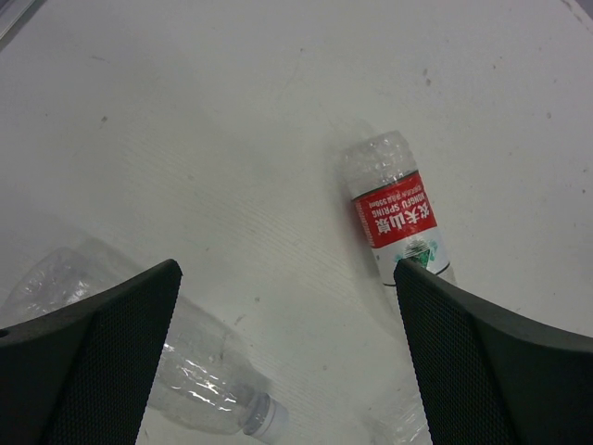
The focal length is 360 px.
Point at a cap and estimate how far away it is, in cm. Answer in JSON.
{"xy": [272, 421], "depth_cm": 27.4}
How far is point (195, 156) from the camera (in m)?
0.302
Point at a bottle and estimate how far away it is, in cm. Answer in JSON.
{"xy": [384, 180], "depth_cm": 29.8}
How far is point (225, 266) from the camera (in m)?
0.307
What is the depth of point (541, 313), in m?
0.425
